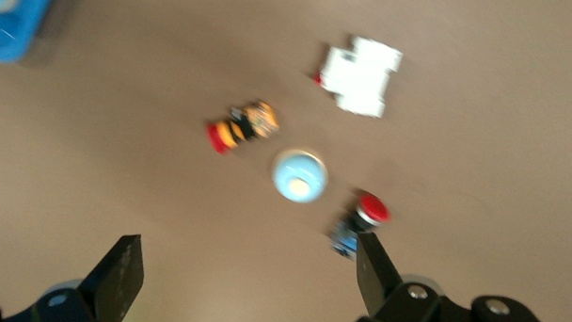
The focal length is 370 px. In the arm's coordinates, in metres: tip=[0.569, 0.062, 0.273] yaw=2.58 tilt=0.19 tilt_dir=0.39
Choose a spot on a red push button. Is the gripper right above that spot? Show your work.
Red push button: pixel (360, 223)
Spot straight below the gripper: (287, 94)
Gap right in the image ≈ 0.090 m
Gap up in the image ≈ -0.148 m
Image right, in the arm's axes = (cos(yaw), sin(yaw)) = (cos(2.58), sin(2.58)) = (-0.846, 0.533)
Image up, in the arm's axes = (-sin(yaw), cos(yaw)) = (-0.533, -0.846)
Move = gap right × image right + gap up × image up = 0.090 × (-0.846, 0.533) + (-0.148) × (-0.533, -0.846) = (0.003, 0.173) m
Goal = tip + move = (0.569, 0.062) + (0.003, 0.173) = (0.572, 0.235) m
Distance to move = √(0.003² + 0.173²) = 0.173 m
Lined up (within 0.02 m)? 0.173 ≥ 0.02, so no
